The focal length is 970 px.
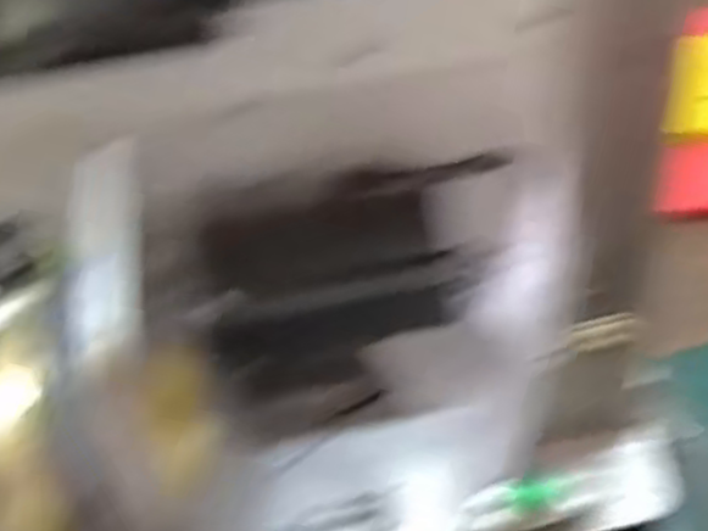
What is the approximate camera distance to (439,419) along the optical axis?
1.577 ft

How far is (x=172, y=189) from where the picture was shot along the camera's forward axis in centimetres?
40.9

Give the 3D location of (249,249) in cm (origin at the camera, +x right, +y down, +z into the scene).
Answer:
(-4.2, -0.5, 43.4)

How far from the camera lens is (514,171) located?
443mm

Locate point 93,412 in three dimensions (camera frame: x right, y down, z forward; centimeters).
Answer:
(-8.0, 4.8, 31.9)

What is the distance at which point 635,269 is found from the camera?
0.36 m

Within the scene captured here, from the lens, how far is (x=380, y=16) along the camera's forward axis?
36.9 cm

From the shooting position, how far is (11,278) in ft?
1.24

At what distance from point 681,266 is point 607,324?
20.3 cm

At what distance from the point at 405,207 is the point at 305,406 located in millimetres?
122

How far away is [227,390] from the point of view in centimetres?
48.6

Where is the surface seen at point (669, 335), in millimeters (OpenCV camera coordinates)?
(184, 40, 544)

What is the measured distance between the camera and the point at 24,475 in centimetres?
32.8

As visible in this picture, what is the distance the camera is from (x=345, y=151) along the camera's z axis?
1.533 ft

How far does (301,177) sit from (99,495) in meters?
0.19
